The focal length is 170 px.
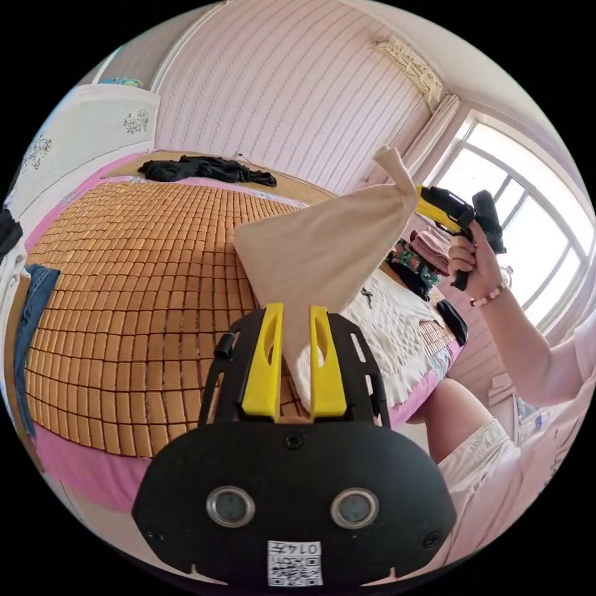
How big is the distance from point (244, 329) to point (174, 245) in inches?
14.40

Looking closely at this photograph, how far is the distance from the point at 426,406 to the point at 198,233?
934 mm

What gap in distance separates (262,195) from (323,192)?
3.224 feet

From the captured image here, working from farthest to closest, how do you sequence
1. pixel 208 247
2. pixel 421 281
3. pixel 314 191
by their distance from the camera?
pixel 314 191, pixel 421 281, pixel 208 247

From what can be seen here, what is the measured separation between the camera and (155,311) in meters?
0.219

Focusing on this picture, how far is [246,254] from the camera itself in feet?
1.106

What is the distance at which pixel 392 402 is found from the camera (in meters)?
0.299

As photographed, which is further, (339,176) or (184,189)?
(339,176)

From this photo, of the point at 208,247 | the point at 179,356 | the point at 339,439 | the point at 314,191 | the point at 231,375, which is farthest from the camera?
the point at 314,191

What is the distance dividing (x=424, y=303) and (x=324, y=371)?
876mm

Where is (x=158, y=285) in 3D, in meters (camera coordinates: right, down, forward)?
(-0.251, -0.033, 0.249)

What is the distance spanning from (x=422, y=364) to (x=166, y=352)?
0.598 m

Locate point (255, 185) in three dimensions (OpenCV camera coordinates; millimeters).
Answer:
(-252, -667, 840)

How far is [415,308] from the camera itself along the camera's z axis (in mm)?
632

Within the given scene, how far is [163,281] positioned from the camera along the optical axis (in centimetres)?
25.8

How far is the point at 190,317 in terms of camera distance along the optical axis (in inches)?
9.58

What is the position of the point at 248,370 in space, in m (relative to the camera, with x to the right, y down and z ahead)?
(-0.023, 0.030, 0.074)

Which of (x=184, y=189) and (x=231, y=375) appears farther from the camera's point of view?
(x=184, y=189)

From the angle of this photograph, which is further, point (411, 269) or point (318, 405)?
point (411, 269)

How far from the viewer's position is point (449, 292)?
1.443m

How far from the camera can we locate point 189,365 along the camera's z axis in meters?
0.200

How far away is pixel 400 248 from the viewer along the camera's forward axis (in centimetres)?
81.1

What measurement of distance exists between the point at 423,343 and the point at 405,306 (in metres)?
0.156
